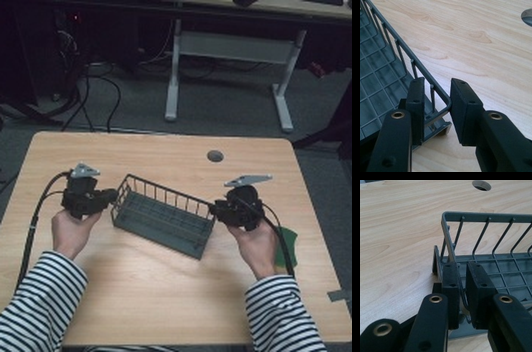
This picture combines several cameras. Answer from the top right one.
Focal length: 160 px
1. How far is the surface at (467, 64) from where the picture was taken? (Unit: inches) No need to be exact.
9 in or so.
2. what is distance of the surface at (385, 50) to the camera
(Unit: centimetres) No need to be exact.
22 cm from the camera.
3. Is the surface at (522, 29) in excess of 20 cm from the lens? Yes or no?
Yes.
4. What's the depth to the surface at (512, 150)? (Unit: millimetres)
I'd say 54 mm.
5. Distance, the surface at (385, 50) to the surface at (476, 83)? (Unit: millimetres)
139 mm
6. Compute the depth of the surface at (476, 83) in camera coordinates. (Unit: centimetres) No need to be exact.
Roughly 23 cm from the viewpoint.
